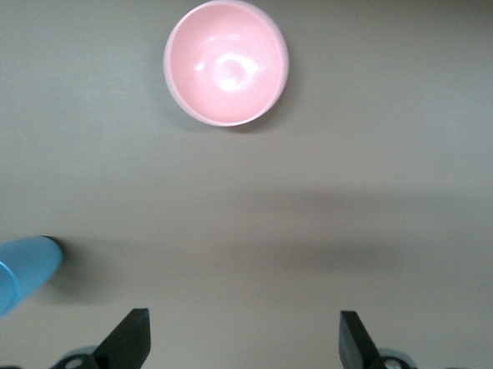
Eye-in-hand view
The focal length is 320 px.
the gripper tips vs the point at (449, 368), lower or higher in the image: Higher.
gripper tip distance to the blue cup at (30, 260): 0.36 m.
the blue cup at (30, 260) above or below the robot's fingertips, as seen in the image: Above.
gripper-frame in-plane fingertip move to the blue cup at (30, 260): Left 0.28 m / down 0.04 m.
